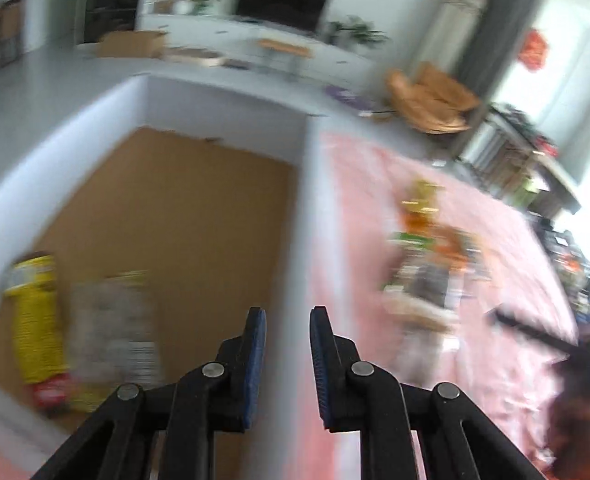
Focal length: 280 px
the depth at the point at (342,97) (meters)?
2.242m.
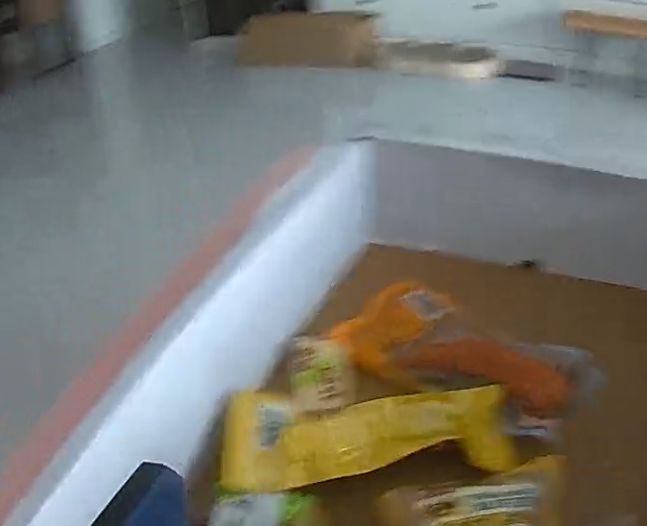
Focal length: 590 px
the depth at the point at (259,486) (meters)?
0.294m.
